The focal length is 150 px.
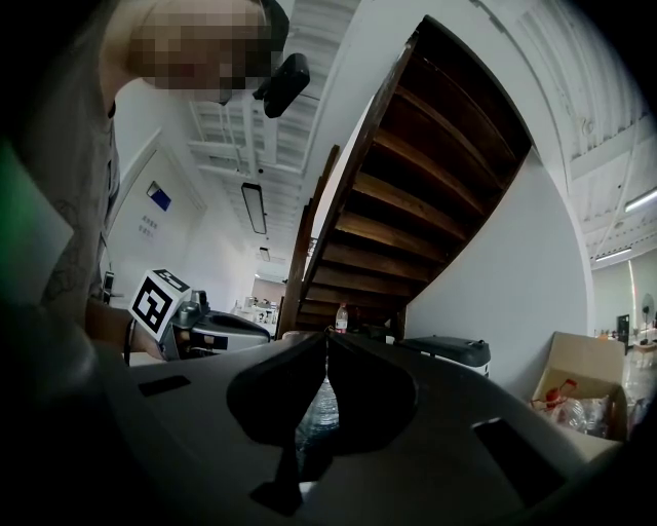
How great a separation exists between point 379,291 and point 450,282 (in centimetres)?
71.6

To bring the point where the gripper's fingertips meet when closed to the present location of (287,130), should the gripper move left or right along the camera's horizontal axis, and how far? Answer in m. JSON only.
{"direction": "left", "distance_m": 0.353}

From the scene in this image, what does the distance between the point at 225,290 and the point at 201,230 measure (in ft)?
5.46

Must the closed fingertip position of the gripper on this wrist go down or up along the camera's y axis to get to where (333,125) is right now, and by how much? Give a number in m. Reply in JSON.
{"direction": "up", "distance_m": 0.930}

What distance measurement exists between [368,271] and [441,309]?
85.7 centimetres

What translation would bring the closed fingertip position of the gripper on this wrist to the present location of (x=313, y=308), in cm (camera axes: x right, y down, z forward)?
(-16.9, 52.0, 164.4)

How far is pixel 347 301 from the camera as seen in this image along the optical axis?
166.5cm

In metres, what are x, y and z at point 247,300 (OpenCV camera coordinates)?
(-2.106, 1.072, 3.718)

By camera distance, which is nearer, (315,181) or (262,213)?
(315,181)

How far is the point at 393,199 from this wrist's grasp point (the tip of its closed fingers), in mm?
999

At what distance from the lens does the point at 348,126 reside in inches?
32.82

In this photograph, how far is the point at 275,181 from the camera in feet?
5.76

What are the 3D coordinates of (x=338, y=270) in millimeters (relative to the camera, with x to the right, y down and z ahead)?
(89, 106, 1447)

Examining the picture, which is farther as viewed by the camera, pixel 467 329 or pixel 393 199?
pixel 467 329

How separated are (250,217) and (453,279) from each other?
8.314ft

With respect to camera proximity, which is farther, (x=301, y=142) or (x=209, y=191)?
(x=209, y=191)

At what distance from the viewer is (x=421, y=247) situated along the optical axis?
121.7 cm

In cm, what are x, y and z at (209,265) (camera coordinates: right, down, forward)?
(-180.5, 9.4, 202.7)

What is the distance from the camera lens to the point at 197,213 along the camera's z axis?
4.739ft

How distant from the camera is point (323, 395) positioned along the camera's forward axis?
52.7 cm

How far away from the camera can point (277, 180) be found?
68.27 inches

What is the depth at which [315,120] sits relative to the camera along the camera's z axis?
80.5 centimetres

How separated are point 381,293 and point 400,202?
37.82 inches

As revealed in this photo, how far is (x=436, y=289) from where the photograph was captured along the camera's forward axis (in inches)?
55.61

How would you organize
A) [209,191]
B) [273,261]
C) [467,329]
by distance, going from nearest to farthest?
1. [467,329]
2. [209,191]
3. [273,261]

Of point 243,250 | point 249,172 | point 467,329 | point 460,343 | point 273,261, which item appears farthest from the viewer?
point 273,261

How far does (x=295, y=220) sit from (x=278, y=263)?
171.6 centimetres
